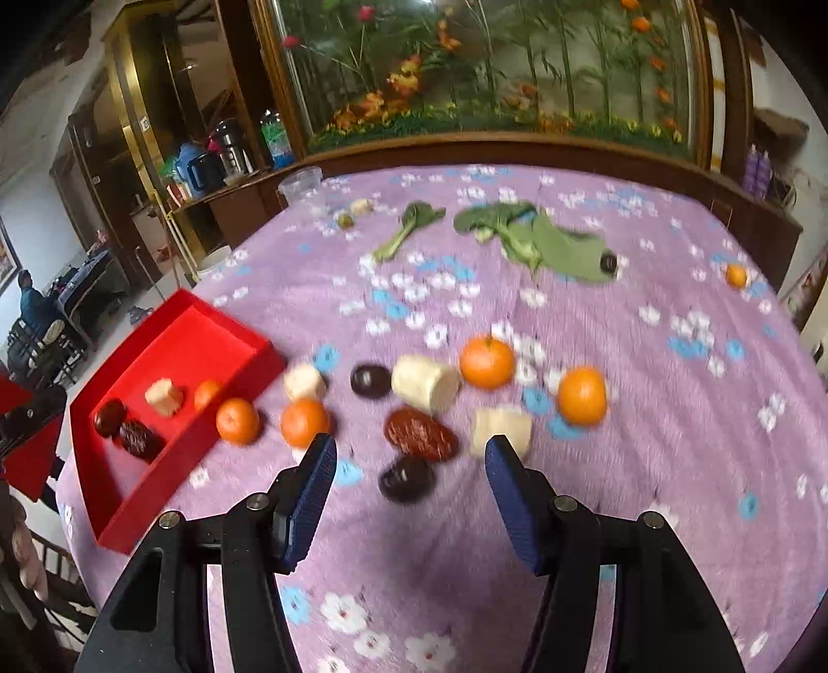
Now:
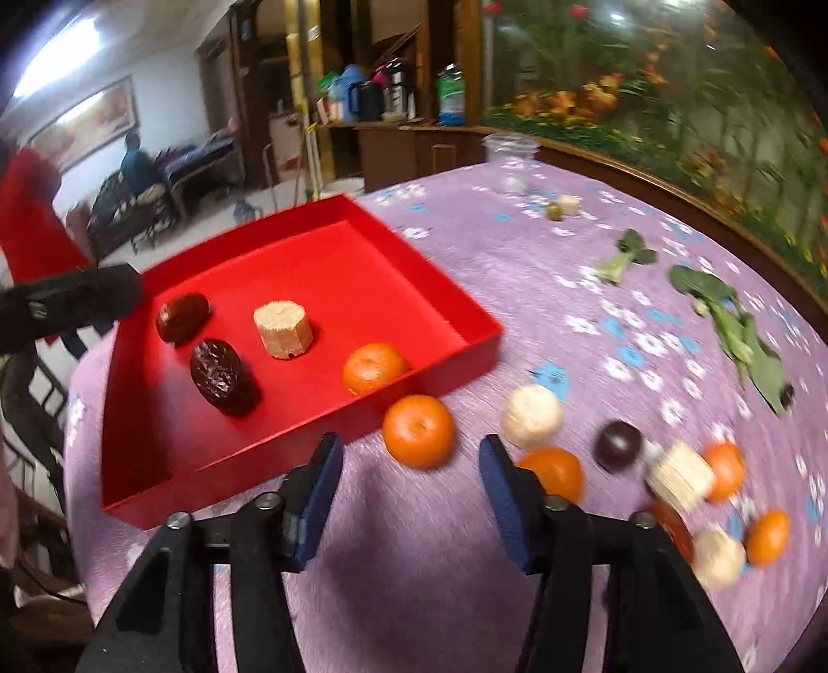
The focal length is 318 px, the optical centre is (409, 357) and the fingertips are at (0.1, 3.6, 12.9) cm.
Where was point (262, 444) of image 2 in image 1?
[160, 460]
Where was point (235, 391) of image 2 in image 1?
[147, 444]
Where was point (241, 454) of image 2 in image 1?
[152, 470]
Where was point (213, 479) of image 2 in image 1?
[148, 496]
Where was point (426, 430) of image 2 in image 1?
[234, 419]
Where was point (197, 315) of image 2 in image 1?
[118, 414]
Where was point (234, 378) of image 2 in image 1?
[144, 437]
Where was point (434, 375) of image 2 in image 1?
[239, 386]
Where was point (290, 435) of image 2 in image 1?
[173, 453]
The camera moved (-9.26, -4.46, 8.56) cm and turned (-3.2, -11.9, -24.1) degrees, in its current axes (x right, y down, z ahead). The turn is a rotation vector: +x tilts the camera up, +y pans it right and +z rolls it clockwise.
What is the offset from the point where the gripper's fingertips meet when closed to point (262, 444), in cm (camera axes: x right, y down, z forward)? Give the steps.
Match in image 1: (160, 460)
Lens distortion: too large to triangulate
Depth ≈ 11.9 cm
Right of the camera ≈ -6.1 cm
Down from the camera ≈ 3.6 cm
Offset = (right, down, depth) − fingertips = (-6.1, 3.6, 11.9) − (0.1, 3.6, 12.9) = (-6.2, 0.0, -1.0) cm
Is that point where the fingertips would close? no
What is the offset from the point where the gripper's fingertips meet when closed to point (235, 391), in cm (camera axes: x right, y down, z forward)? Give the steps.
Match in image 1: (147, 444)
Lens distortion: too large to triangulate
Depth ≈ 15.3 cm
Right of the camera ≈ -9.4 cm
Down from the camera ≈ 1.8 cm
Offset = (right, down, depth) − fingertips = (-9.4, 1.8, 15.3) − (0.1, 3.6, 12.9) = (-9.5, -1.8, 2.4) cm
Is that point where the fingertips would close? no
